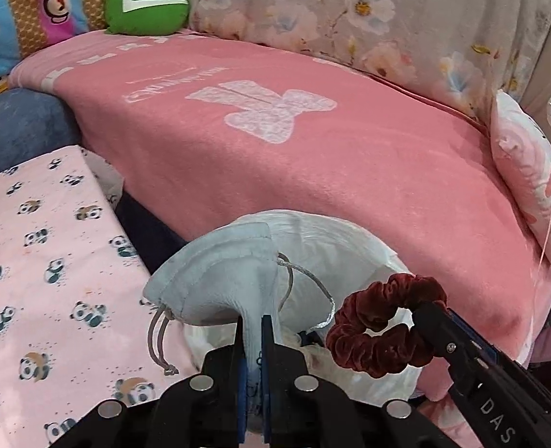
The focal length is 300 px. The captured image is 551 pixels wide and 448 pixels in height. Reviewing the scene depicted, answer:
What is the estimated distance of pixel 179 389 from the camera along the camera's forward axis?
69 mm

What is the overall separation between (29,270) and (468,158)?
2.602 feet

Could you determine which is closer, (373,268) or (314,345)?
(373,268)

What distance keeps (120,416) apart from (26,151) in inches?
30.65

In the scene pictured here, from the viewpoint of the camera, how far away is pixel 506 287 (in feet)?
1.05

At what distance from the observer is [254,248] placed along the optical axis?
0.14m

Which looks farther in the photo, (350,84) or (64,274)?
(350,84)

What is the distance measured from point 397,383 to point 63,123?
2.852 feet

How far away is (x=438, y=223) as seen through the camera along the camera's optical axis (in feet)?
1.24

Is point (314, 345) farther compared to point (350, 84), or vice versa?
point (350, 84)

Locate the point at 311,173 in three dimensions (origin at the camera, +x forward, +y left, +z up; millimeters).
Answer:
(391, -48, 67)

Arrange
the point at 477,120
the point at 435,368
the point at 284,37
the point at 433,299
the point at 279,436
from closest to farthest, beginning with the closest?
the point at 279,436 → the point at 433,299 → the point at 435,368 → the point at 477,120 → the point at 284,37

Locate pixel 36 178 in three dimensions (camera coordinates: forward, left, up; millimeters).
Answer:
(341, 359, 78)

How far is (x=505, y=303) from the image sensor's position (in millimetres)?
309

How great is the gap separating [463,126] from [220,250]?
88.1cm

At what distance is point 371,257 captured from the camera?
34.7 centimetres

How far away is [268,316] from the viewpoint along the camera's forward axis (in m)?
0.12

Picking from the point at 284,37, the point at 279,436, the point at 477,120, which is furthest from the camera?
the point at 284,37

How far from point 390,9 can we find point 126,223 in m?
0.95

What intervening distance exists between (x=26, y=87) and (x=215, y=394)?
104.6cm

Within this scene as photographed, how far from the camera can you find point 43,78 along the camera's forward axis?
1.886 feet

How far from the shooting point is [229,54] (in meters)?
0.78

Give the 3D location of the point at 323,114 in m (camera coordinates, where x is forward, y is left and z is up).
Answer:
(0.540, -0.093, 0.210)
